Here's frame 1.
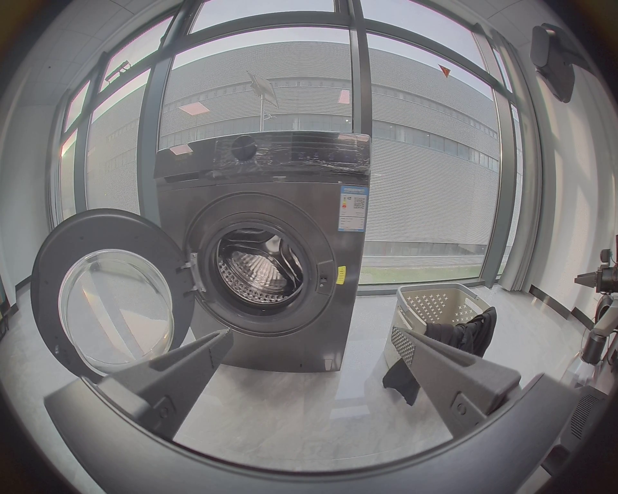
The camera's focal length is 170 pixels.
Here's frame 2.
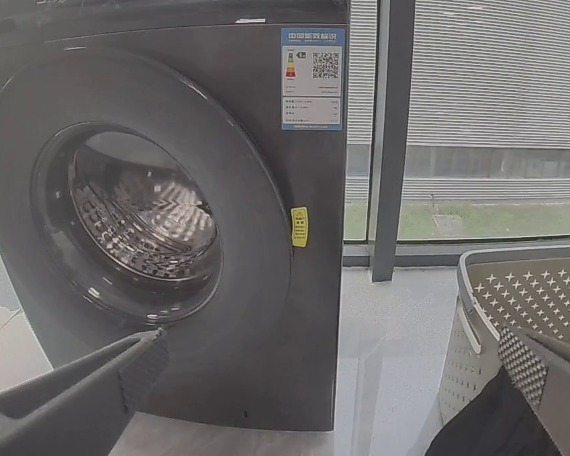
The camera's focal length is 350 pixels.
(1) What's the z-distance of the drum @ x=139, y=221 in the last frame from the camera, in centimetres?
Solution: Around 54.0cm.
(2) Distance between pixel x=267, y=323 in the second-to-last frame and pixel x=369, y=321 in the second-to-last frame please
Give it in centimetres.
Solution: Around 66.2cm.
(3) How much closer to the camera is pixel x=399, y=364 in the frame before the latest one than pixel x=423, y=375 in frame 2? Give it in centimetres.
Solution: 31.0cm.
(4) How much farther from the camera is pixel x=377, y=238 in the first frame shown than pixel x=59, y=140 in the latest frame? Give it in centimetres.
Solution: 68.6cm.
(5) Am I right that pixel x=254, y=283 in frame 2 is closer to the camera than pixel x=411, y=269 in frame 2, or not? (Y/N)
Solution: Y.
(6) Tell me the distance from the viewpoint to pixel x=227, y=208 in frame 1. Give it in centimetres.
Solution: Around 38.7cm.
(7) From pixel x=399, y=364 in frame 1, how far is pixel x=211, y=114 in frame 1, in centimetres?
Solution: Around 163.8cm.
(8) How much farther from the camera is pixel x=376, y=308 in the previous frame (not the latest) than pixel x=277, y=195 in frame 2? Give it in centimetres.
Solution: 64.2cm.
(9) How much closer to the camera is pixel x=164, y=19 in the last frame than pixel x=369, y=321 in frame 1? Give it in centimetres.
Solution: 57.9cm.
